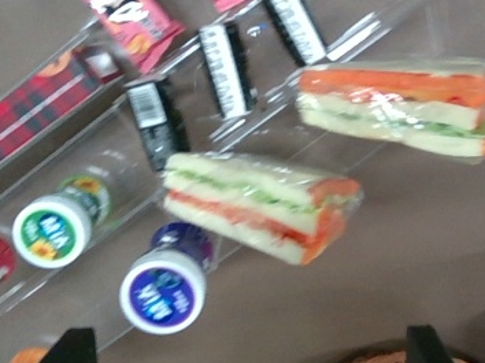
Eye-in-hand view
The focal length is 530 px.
[request] Does a rightward nudge carry the red tartan box located at <56, 88> away from the centre or toward the centre of the image?
[reply] toward the centre
[request] Going by the picture, should the sandwich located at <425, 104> be shifted right or left to make it more off-centre?
[reply] right
[request] Would cropping away the right half of the photo leave the red tartan box located at <56, 88> in it?
[reply] yes
[request] To get the sandwich more centred, should the arm rotate the camera a bit left?
[reply] no
